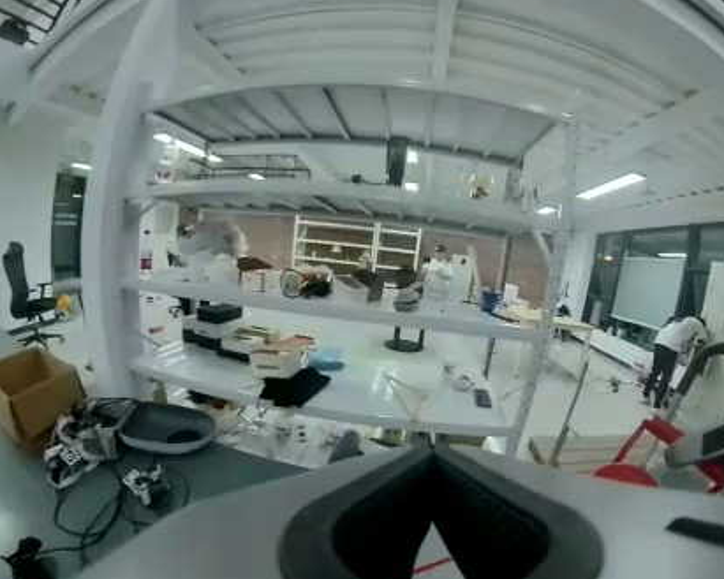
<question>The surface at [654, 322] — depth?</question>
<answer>8.7 feet.</answer>
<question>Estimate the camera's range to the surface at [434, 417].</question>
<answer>3.2 feet.</answer>
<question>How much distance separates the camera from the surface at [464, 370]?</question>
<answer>4.7 feet.</answer>
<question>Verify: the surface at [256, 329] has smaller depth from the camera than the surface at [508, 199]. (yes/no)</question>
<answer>No.</answer>
